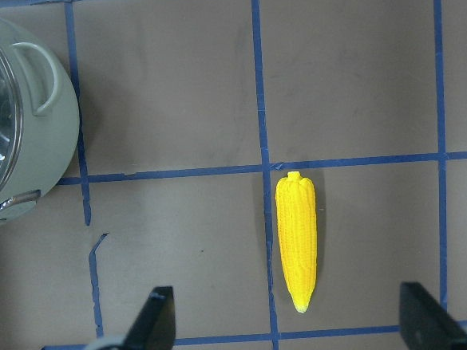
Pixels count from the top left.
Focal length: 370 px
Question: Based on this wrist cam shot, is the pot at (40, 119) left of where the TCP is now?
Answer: Yes.

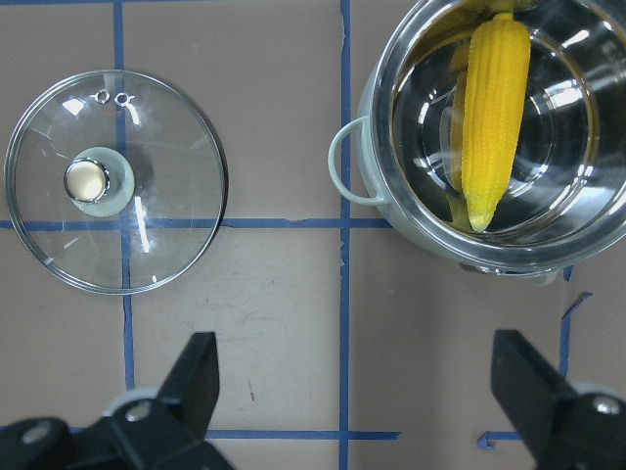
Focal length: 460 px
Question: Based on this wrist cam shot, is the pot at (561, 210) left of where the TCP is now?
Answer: No.

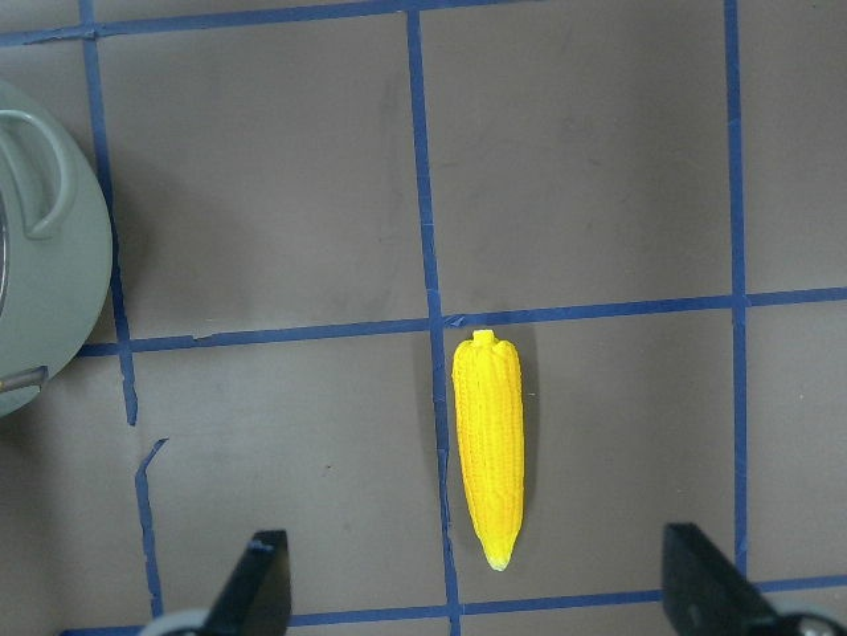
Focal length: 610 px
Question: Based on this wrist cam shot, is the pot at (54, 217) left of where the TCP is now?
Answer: Yes.

